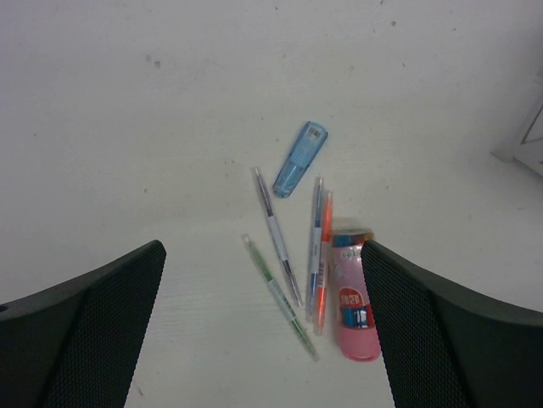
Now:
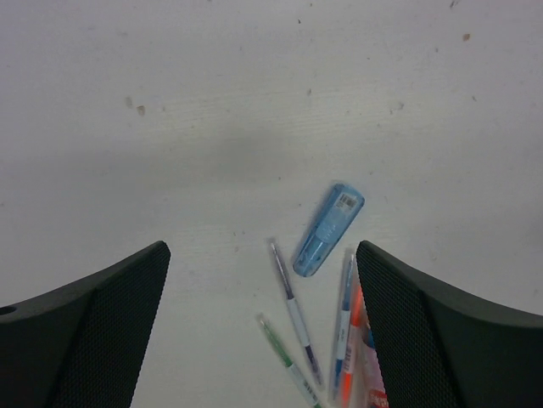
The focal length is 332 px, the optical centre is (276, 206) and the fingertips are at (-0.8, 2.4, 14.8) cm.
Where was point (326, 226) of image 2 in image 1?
[299, 153]
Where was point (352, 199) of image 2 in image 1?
[318, 130]
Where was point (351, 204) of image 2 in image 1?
[318, 134]
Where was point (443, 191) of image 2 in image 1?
[388, 132]
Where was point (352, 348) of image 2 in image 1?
[324, 263]
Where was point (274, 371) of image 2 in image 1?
[257, 287]
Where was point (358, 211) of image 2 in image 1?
[324, 140]
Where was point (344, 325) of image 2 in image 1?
[316, 241]
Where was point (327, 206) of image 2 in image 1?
[298, 138]
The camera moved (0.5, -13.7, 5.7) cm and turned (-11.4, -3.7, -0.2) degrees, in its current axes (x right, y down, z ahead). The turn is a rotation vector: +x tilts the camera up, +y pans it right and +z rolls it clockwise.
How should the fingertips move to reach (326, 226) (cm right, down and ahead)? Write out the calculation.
Match in image 1: (299, 153)
Lens distortion: small
Without the rotation = (299, 153) rotated by (11.4, 3.7, 0.2) degrees = (323, 82)
Shift in y = 82 - 226 = -144 px
Pixels from centre = 82 - 206 = -124 px
Depth = (focal length × move down - pixels from centre × move ahead) / shift = (332 × (-13.7) - (-124) × 5.7) / (-144) = (-4548.4 - (-706.8)) / (-144) = -3841.6 / (-144) = 26.7 cm
Right of the camera = (x - centre x) × depth / focal length = (326 - 276) × 26.7 / 332 = 4.0 cm
Down from the camera = (y - centre y) × depth / focal length = (226 - 206) × 26.7 / 332 = 1.6 cm
Offset = (right, down, depth) - fingertips = (4.0, 1.6, 26.7) - (-0.8, 2.4, 14.8) = (4.8, -0.8, 11.9) cm
Is that point where the fingertips would close? no
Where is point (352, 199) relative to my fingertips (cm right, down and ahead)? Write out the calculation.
Match in image 1: (318, 130)
Lens distortion: small
Without the rotation = (318, 130) rotated by (11.4, 3.7, 0.2) degrees = (344, 55)
Shift in y = 55 - 199 = -144 px
Pixels from centre = 55 - 206 = -151 px
Depth = (focal length × move down - pixels from centre × move ahead) / shift = (332 × (-13.7) - (-151) × 5.7) / (-144) = (-4548.4 - (-860.7)) / (-144) = -3687.7 / (-144) = 25.6 cm
Right of the camera = (x - centre x) × depth / focal length = (352 - 276) × 25.6 / 332 = 5.9 cm
Down from the camera = (y - centre y) × depth / focal length = (199 - 206) × 25.6 / 332 = -0.5 cm
Offset = (right, down, depth) - fingertips = (5.9, -0.5, 25.6) - (-0.8, 2.4, 14.8) = (6.7, -2.9, 10.8) cm
Is that point where the fingertips would close? no
